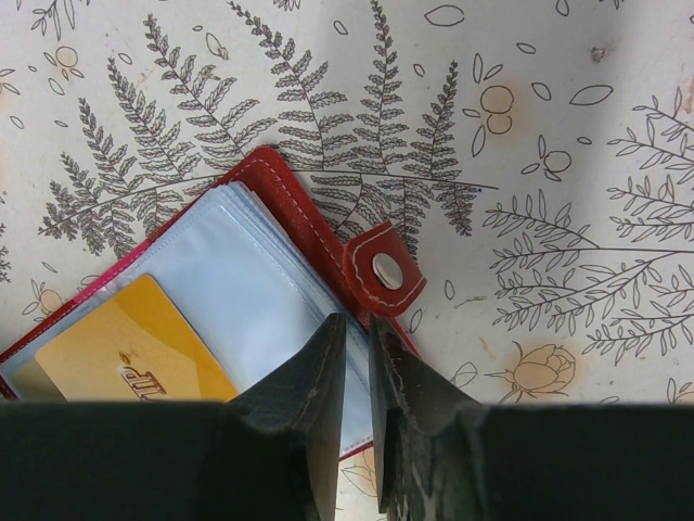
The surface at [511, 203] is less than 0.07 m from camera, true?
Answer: no
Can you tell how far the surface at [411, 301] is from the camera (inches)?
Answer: Looks like 5.5 in.
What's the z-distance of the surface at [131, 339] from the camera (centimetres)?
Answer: It's roughly 16.9 cm from the lens.
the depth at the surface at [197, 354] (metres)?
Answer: Depth: 0.165 m.
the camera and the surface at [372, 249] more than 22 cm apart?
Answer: no
